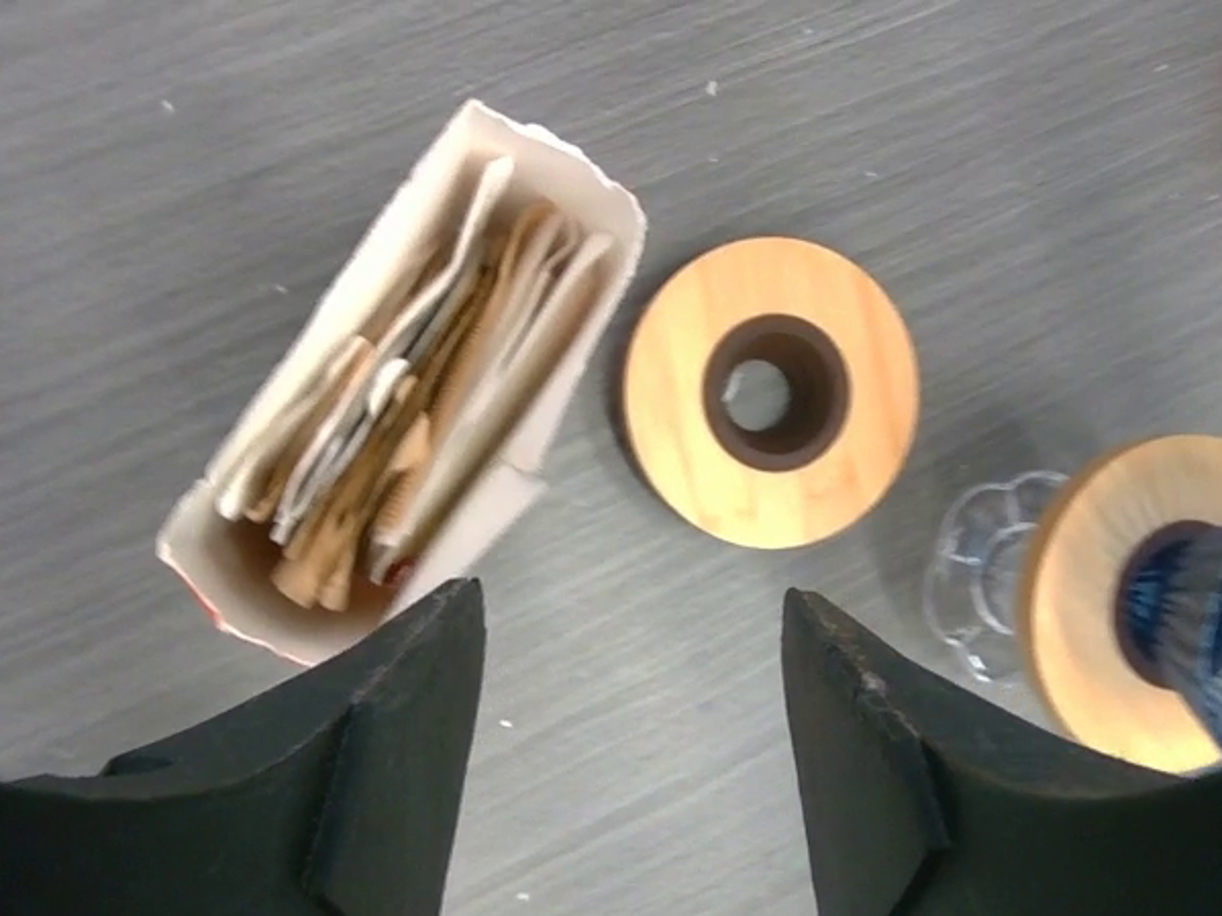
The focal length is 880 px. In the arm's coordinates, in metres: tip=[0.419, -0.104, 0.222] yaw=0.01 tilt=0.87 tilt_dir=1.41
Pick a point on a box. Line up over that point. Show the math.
Box: pixel (221, 551)
Going straight down, the gripper lands at: (534, 530)
Gap right in the picture ≈ -0.086 m
Gap up in the picture ≈ 0.003 m
Picture right, in the arm's axes = (cos(yaw), sin(yaw)) = (cos(0.01), sin(0.01)) = (1.000, 0.010)
Picture up, in the arm's axes = (-sin(yaw), cos(yaw)) = (-0.010, 1.000)
Move = gap right * picture right + gap up * picture up = -0.086 * (1.000, 0.010) + 0.003 * (-0.010, 1.000) = (-0.086, 0.002) m
Goal = tip + move = (0.419, -0.104) + (-0.086, 0.002) = (0.333, -0.102) m
Distance to move = sqrt((-0.086)^2 + 0.002^2) = 0.086 m
Already lined up (within 0.02 m)? 0.086 >= 0.02, so no
